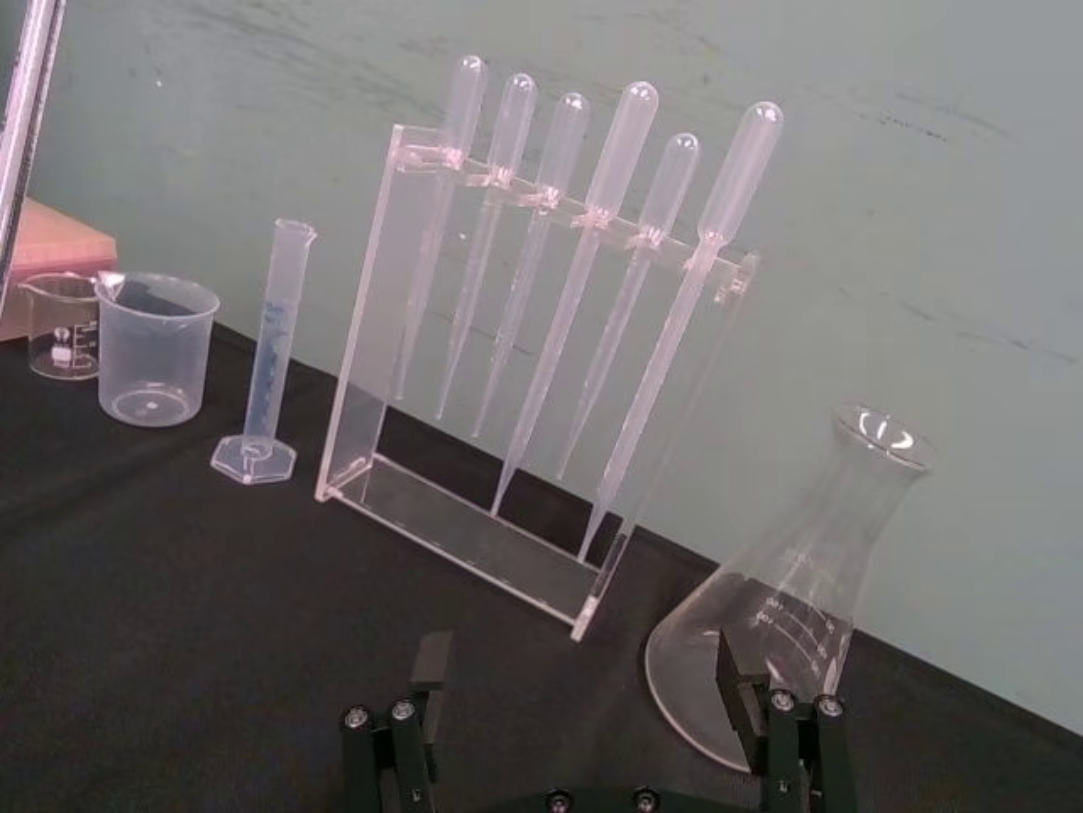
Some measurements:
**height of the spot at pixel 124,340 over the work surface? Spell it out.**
fifty-three millimetres

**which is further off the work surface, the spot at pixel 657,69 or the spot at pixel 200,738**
the spot at pixel 657,69

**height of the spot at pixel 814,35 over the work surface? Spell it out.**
three hundred twenty-two millimetres

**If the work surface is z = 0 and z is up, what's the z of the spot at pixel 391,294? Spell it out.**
one hundred sixteen millimetres

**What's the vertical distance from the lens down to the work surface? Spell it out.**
two hundred twenty-five millimetres

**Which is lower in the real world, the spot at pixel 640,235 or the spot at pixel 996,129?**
the spot at pixel 640,235

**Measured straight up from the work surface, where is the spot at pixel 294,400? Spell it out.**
zero millimetres

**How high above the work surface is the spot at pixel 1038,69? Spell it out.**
three hundred forty-three millimetres

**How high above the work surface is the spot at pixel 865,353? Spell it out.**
one hundred eight millimetres

